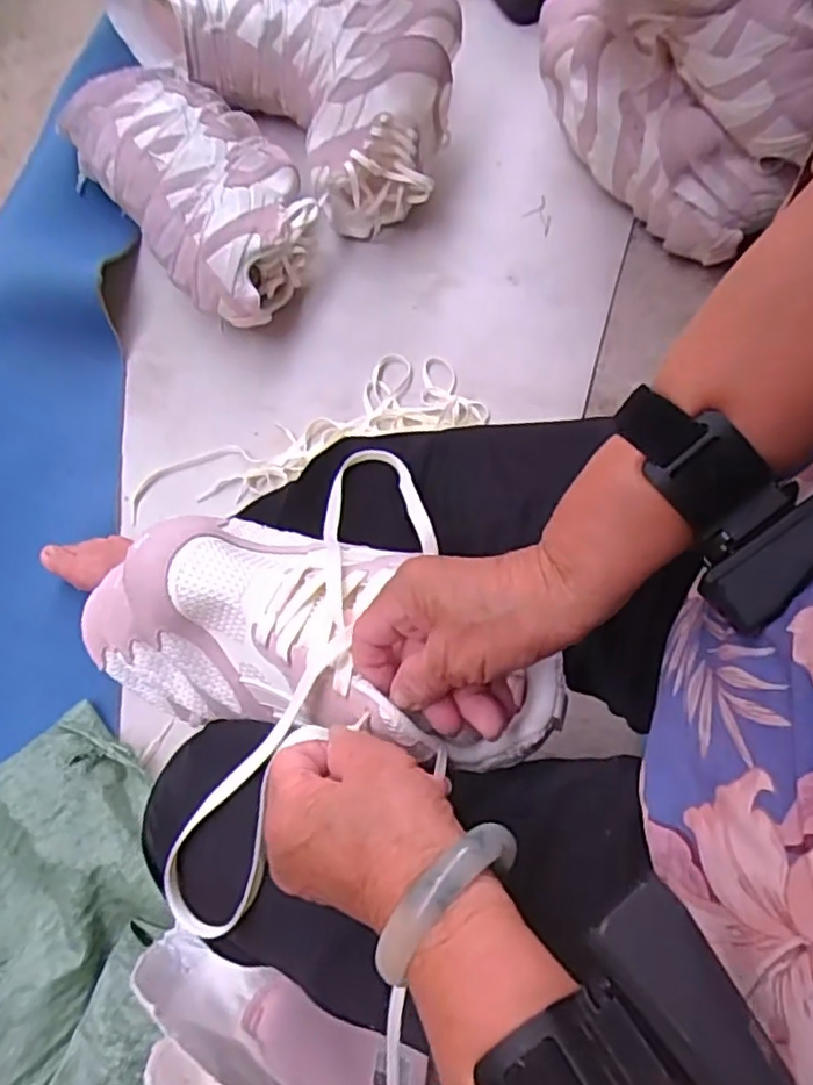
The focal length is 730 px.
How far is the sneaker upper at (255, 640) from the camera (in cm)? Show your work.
Opposite edges: (86, 600), (564, 677)
Real span ≈ 26.4 cm
Span in the image = sqrt((564 - 86)^2 + (677 - 600)^2) = 484 px
Distance from the camera = focal length * real span / span in the image = 730 * 26.4 / 484 = 39.8 cm
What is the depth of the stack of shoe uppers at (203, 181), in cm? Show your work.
Opposite edges: (99, 76), (290, 300)
Real span ≈ 34.5 cm
Span in the image = sqrt((290 - 99)^2 + (300 - 76)^2) = 294 px
Distance from the camera = focal length * real span / span in the image = 730 * 34.5 / 294 = 85.7 cm
